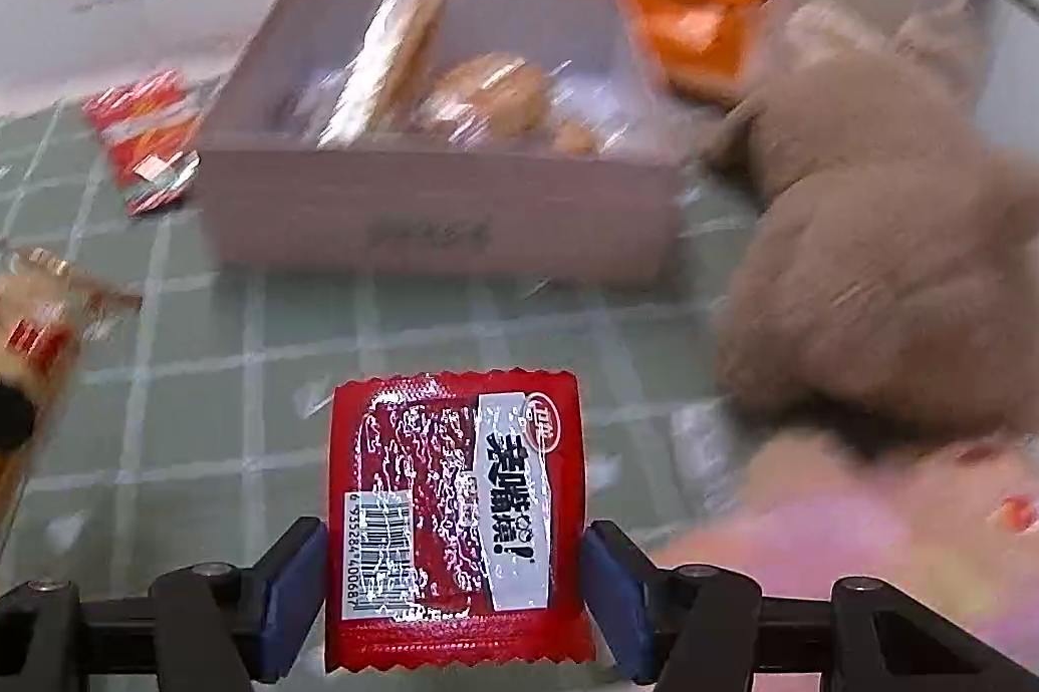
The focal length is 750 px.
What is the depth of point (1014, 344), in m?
0.171
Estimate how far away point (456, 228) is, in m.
0.298
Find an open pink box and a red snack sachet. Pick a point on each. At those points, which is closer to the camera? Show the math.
Open pink box: at (436, 215), depth ≈ 29.4 cm
Red snack sachet: at (458, 521), depth ≈ 12.5 cm
Depths: 12.5 < 29.4
Answer: red snack sachet
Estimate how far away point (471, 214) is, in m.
0.293
